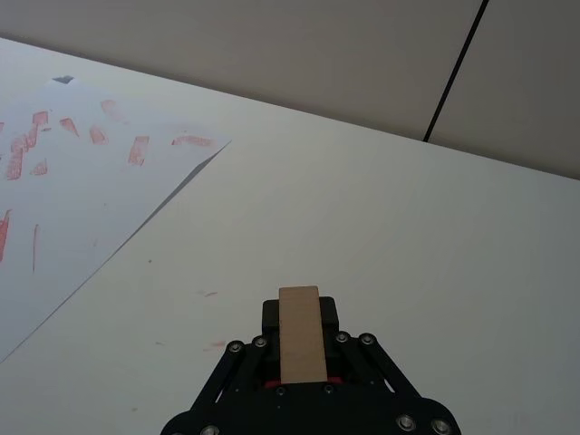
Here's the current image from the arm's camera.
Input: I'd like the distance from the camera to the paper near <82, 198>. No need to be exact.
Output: 11 inches.
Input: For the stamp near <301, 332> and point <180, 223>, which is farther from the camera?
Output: Point <180, 223>.
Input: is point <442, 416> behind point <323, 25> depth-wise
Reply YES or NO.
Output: NO.
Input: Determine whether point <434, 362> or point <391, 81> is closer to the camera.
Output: Point <434, 362>.
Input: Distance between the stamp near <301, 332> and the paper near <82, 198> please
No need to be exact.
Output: 8 inches.
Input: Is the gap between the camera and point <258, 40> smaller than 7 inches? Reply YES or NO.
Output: NO.
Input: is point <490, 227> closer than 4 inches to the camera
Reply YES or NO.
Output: NO.
